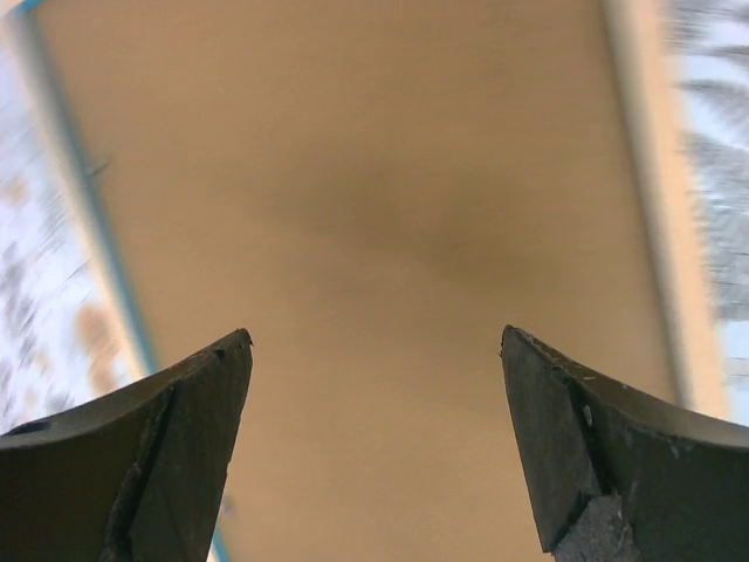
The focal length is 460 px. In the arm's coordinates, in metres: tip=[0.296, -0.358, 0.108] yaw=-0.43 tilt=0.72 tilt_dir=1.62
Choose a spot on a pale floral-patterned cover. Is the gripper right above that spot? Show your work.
Pale floral-patterned cover: at (63, 360)
Going straight down, the gripper lands at: (443, 283)
Gap right in the picture ≈ -0.309 m
Gap up in the picture ≈ -0.091 m
Picture right, in the arm's axes = (cos(yaw), sin(yaw)) = (cos(-0.43), sin(-0.43)) = (0.909, -0.417)
Picture up, in the arm's axes = (-sin(yaw), cos(yaw)) = (0.417, 0.909)
Move = gap right * picture right + gap up * picture up = -0.309 * (0.909, -0.417) + (-0.091) * (0.417, 0.909) = (-0.319, 0.046) m
Target = tip + move = (0.296, -0.358) + (-0.319, 0.046) = (-0.023, -0.312) m
Length of the move = sqrt((-0.319)^2 + 0.046^2) = 0.322 m
Lined up (within 0.02 m)? 0.322 >= 0.02, so no
